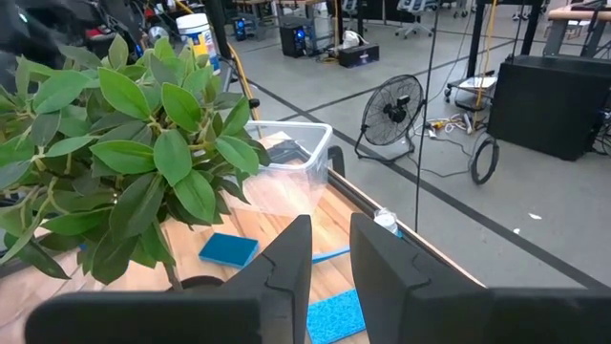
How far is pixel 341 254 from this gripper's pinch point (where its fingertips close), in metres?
0.478

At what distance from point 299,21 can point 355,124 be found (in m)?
3.040

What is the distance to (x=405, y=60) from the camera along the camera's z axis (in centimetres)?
417.4

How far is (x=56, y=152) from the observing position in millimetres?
193

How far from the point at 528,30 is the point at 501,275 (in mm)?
2058

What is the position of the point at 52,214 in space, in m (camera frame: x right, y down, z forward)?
(-0.172, 0.028, 0.211)

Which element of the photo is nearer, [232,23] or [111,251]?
[111,251]

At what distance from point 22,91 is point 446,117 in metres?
2.916

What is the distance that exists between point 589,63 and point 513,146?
634 millimetres

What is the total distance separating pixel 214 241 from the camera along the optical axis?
63.3cm

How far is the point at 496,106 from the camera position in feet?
7.291

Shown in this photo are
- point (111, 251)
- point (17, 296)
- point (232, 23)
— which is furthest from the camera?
point (232, 23)

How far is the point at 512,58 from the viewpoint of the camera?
6.842 ft

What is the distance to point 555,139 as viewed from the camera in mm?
2028

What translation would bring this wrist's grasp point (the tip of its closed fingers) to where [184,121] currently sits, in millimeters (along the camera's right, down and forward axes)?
(-92, -54, 103)

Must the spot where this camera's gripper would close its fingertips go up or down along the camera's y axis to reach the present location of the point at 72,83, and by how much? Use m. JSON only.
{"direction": "up", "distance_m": 0.080}

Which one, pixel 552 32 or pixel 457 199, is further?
pixel 552 32

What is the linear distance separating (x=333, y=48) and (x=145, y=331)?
4.991m

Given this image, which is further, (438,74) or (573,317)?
(438,74)

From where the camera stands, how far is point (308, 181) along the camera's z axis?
0.603m

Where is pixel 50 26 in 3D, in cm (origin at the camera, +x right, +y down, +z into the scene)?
(-34.2, -19.9, 41.4)

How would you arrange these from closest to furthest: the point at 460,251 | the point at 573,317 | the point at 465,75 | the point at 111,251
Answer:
the point at 573,317
the point at 111,251
the point at 460,251
the point at 465,75

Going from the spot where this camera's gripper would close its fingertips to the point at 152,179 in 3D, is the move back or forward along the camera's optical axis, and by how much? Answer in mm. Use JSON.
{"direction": "forward", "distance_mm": 93}

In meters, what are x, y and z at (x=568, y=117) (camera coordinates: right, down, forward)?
(1.656, -0.353, 1.906)

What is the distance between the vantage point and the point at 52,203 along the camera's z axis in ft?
0.667

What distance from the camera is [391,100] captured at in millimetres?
2144

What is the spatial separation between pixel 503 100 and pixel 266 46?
181.78 inches
